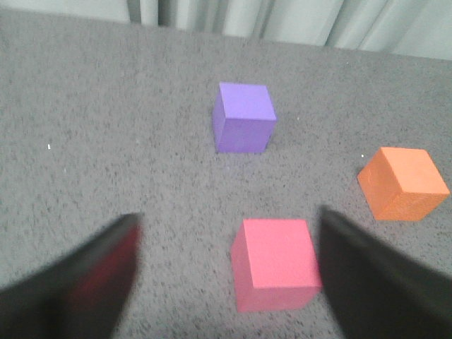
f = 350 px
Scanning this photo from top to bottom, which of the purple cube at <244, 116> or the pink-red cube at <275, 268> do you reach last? The pink-red cube.
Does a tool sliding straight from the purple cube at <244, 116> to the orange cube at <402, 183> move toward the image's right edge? Yes.
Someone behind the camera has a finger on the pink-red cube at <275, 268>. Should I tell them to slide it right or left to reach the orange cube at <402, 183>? Right.
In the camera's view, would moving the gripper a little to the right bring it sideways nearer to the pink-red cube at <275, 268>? Yes.
